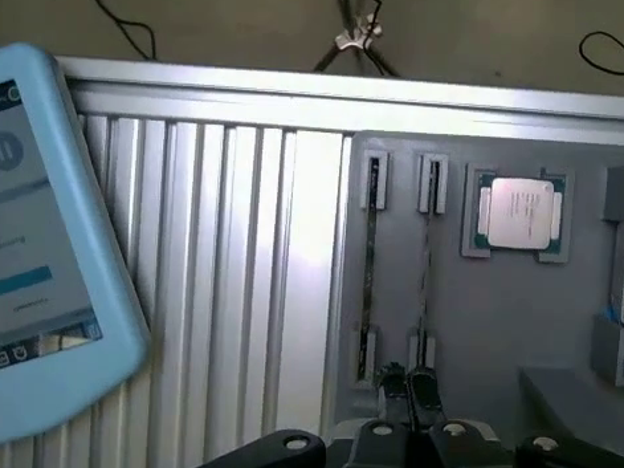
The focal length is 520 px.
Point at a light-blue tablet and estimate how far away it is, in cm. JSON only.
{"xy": [43, 329], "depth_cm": 31.4}
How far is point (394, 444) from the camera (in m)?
0.10
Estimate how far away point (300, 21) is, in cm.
116.9
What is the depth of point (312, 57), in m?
1.17
